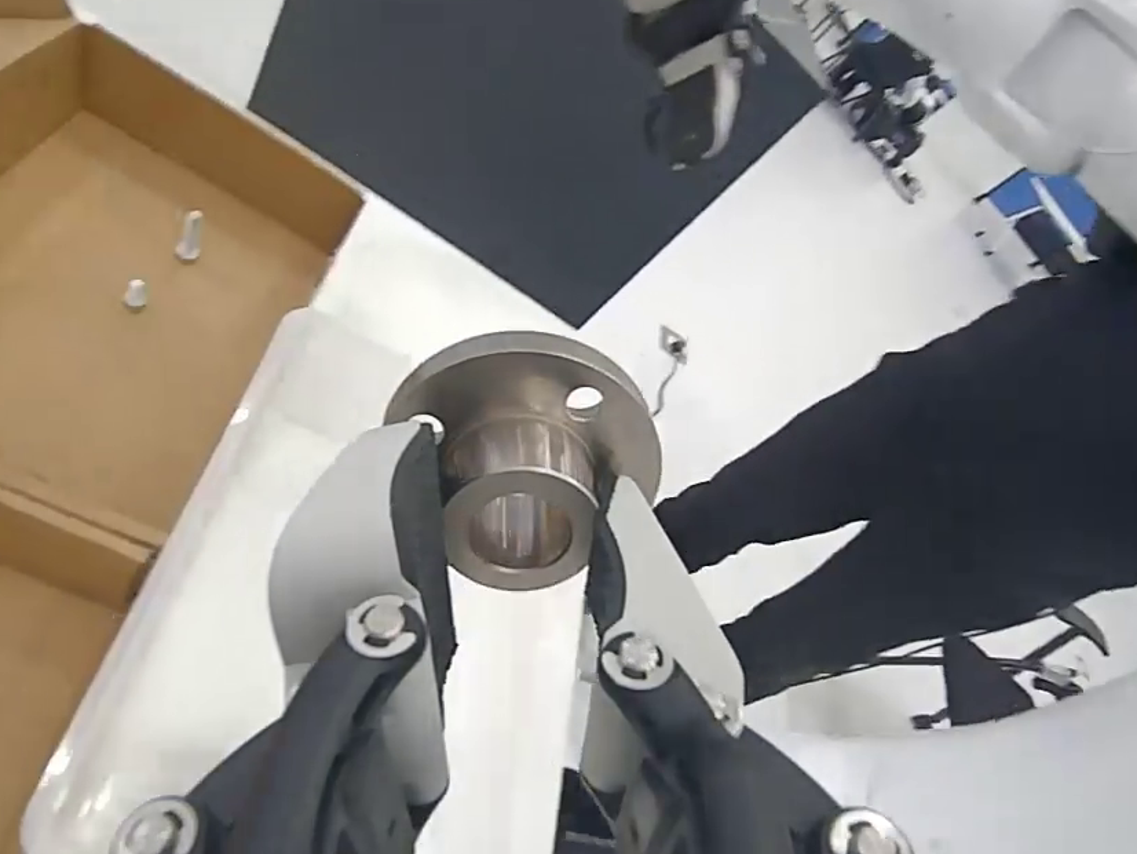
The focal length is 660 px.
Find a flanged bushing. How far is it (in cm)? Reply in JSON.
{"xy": [536, 397], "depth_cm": 11.9}
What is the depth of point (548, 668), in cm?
47.6
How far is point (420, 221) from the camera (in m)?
1.27
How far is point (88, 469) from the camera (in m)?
0.37
